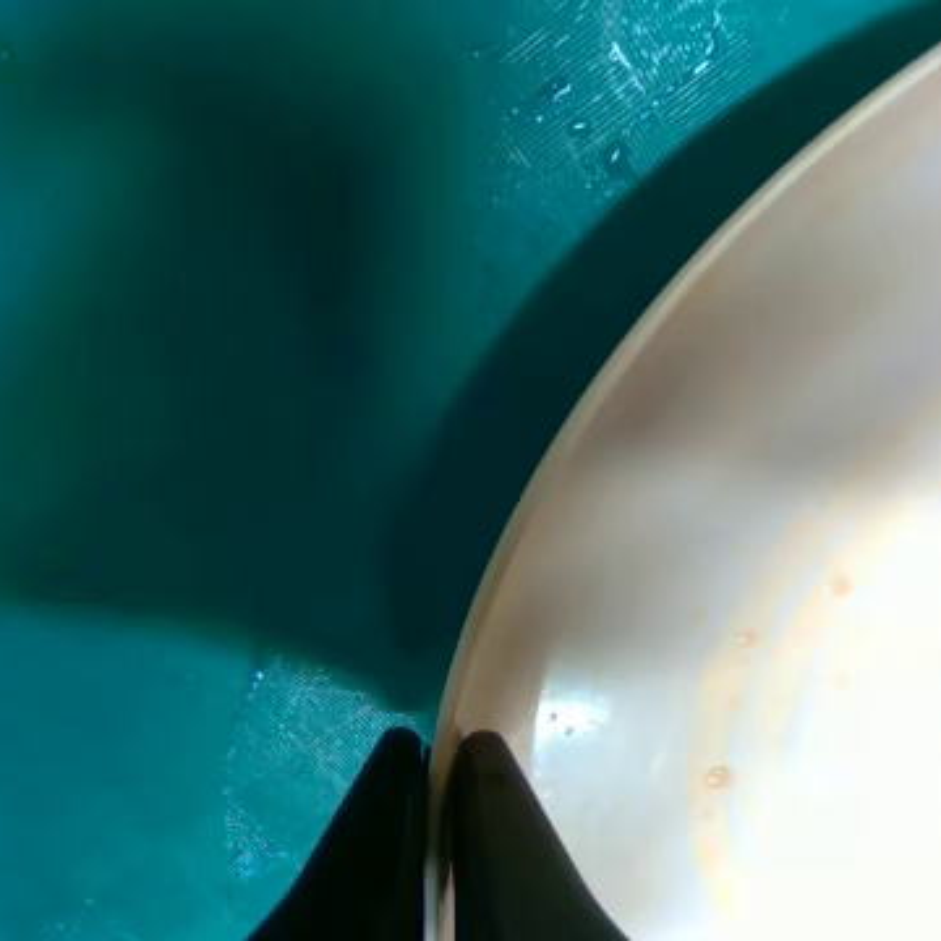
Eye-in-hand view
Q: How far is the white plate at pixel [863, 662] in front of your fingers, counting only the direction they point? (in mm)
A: It's 11 millimeters.
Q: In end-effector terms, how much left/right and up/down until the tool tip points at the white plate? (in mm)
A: The offset is 52 millimeters right and 7 millimeters up.
